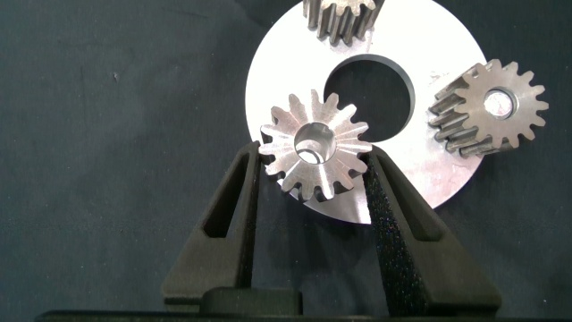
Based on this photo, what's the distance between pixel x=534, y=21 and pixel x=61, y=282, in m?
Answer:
0.317
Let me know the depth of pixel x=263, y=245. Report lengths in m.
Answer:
0.163
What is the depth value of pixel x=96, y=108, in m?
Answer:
0.171
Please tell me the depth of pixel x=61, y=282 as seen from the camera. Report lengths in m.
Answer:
0.162
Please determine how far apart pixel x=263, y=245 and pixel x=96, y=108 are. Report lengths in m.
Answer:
0.128
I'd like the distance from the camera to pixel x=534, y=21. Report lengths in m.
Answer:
0.175
